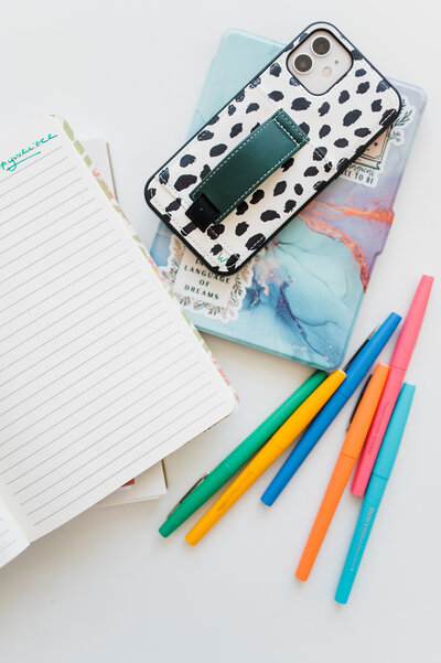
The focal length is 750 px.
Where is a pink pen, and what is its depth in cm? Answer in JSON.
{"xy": [393, 385], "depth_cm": 45.8}
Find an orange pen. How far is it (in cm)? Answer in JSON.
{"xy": [344, 468], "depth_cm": 45.8}
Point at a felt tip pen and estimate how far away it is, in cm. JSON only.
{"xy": [375, 491], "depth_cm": 45.8}
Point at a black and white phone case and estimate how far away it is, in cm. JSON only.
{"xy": [271, 153], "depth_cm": 43.6}
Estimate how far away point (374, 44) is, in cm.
46.1
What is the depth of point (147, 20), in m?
0.46
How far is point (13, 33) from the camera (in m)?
0.47
